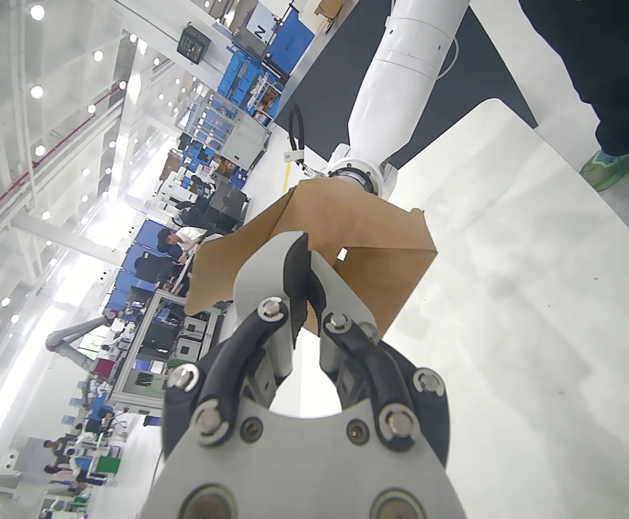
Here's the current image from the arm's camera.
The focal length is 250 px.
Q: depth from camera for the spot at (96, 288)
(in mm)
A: Approximately 5453 mm.
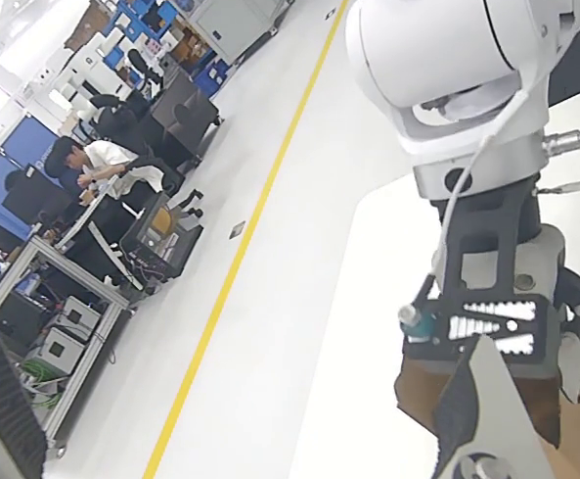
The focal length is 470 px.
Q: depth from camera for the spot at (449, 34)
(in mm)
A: Approximately 280 mm.
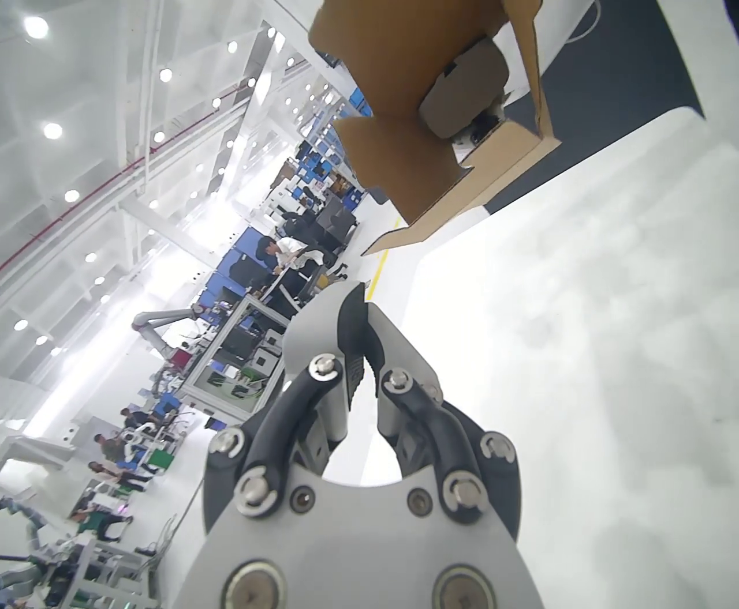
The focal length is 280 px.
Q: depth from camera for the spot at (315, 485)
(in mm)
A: Approximately 62 mm.
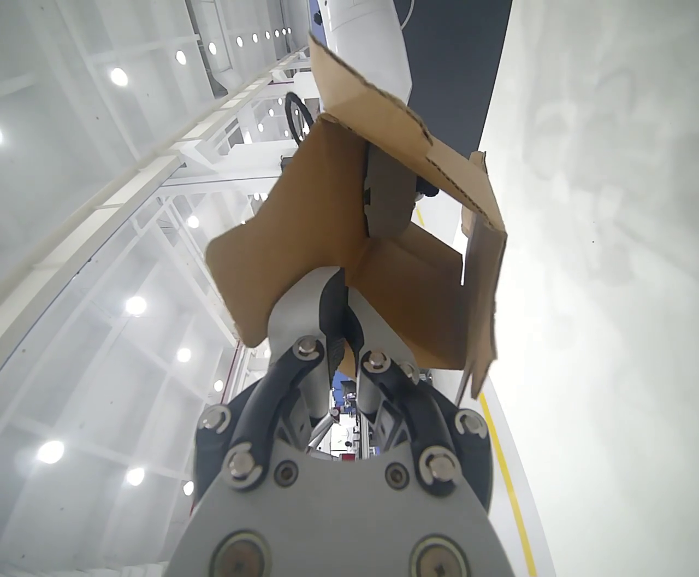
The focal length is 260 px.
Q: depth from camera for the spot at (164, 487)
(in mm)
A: Approximately 4901 mm.
